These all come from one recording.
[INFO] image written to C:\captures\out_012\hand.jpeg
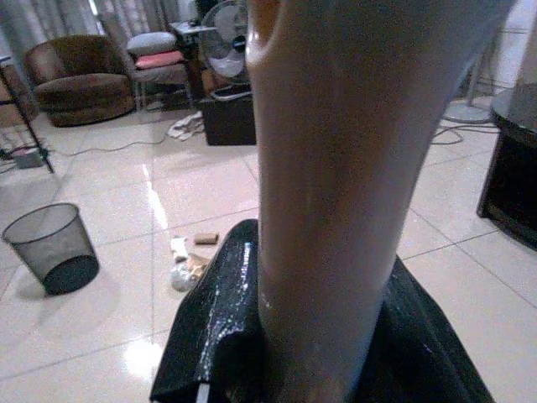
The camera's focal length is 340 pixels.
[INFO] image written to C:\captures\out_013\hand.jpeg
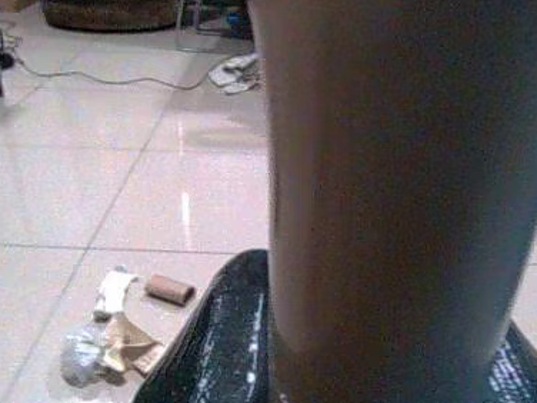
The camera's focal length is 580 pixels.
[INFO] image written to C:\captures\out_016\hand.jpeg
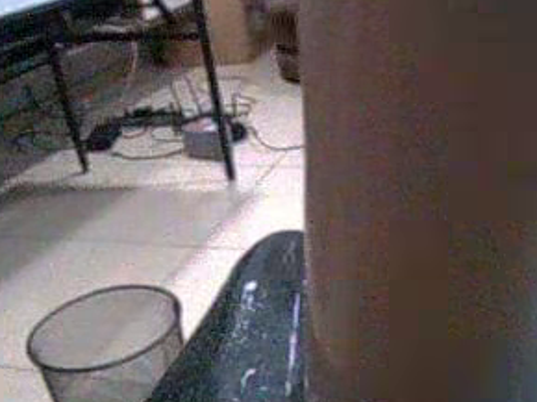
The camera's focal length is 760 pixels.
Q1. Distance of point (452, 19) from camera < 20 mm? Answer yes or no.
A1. no

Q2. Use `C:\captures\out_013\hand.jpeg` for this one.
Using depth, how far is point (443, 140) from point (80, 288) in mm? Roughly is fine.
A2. 1152

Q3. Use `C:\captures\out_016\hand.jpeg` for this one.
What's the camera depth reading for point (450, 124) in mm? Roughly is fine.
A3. 60

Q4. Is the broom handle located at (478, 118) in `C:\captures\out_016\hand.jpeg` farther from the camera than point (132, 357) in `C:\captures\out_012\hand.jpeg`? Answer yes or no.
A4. no

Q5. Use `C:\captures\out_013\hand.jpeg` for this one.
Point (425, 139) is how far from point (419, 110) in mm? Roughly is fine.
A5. 3

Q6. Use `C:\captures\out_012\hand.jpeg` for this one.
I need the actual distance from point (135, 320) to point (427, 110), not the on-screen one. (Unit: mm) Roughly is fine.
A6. 1115

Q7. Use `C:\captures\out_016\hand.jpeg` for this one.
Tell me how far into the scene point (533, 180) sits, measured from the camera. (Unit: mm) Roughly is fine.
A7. 61

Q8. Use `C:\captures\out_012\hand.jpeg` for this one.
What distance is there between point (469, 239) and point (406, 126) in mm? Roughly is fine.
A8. 1322

